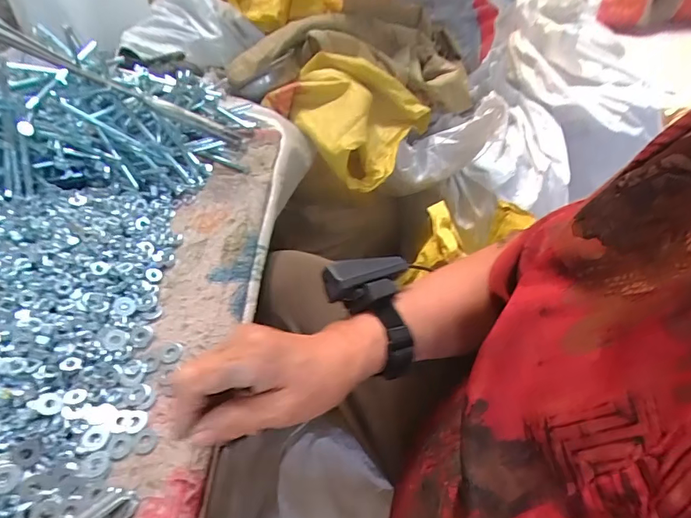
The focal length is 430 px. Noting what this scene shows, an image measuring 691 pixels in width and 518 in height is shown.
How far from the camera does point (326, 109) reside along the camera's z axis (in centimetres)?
64.8

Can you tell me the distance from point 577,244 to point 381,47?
2.127 ft

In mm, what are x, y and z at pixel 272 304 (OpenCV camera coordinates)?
(-74, 47, 438)

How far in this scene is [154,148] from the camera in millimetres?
487

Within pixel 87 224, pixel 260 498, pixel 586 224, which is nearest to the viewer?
pixel 586 224

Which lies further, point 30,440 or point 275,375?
point 30,440

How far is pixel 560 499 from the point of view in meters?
0.212

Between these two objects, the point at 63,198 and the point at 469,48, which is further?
the point at 469,48

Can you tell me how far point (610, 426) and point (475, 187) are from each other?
0.590 metres

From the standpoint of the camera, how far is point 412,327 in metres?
0.348

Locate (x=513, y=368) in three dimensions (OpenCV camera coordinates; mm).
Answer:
(98, 64, 250)

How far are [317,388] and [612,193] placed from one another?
0.220 metres

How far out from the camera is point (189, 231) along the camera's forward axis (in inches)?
18.15

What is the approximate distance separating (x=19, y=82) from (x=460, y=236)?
0.656 metres

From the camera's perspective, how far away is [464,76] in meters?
0.805

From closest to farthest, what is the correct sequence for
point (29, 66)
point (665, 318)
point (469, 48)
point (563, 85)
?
point (665, 318), point (29, 66), point (469, 48), point (563, 85)

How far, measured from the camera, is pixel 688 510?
0.510ft

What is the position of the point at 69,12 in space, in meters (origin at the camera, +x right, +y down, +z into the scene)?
(-0.626, -0.560, 0.968)

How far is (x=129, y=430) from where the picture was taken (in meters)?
0.334

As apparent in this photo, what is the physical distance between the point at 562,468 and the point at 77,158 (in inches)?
20.86

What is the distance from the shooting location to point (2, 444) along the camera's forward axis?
1.020 feet

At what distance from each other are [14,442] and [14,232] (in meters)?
0.192

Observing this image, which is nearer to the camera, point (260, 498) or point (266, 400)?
point (266, 400)
